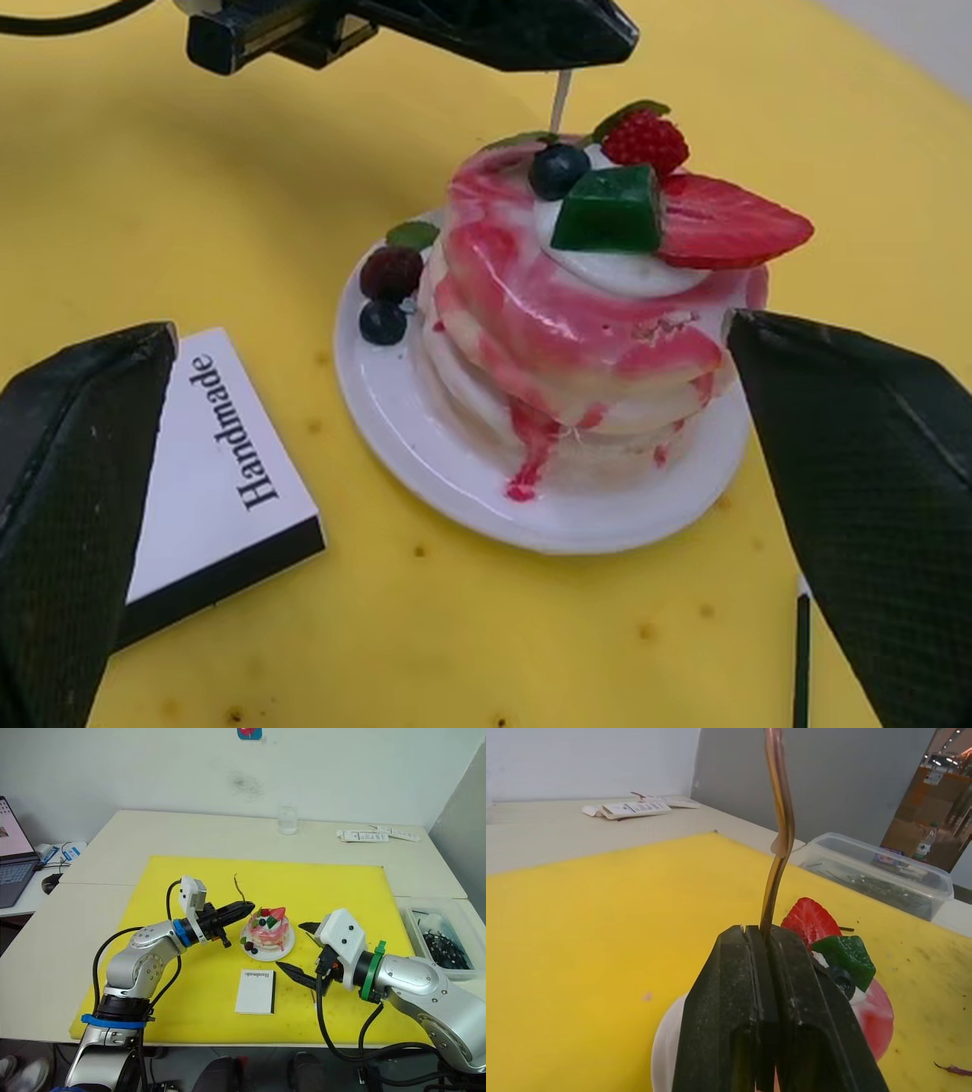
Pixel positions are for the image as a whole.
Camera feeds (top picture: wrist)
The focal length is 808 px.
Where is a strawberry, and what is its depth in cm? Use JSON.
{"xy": [718, 223], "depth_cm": 17.8}
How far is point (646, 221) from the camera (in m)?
0.18
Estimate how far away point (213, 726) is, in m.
0.18
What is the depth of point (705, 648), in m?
0.20
